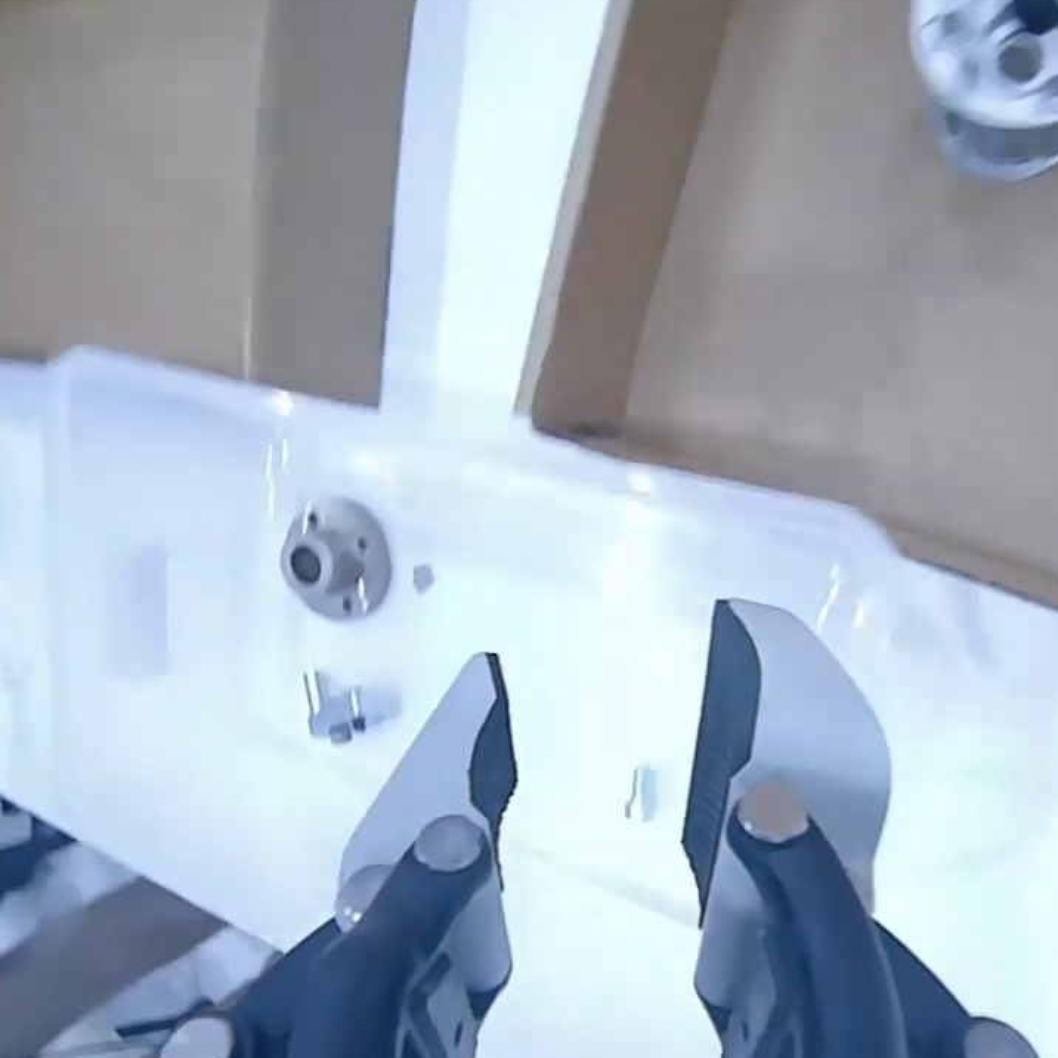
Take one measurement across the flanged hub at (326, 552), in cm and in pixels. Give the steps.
Real size ~ 5.0 cm
Opposite edges: (288, 534), (389, 584)
Apparent size = sqrt((389 - 288)**2 + (584 - 534)**2) = 113 px
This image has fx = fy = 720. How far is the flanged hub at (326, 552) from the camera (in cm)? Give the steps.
Distance from the camera = focal length * real size / apparent size = 720 * 5.0 / 113 = 31.9 cm
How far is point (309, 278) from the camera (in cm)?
25.6
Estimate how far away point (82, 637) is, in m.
0.420
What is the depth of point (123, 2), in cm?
32.5
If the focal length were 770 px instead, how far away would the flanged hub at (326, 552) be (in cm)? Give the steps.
Distance from the camera = focal length * real size / apparent size = 770 * 5.0 / 113 = 34.1 cm
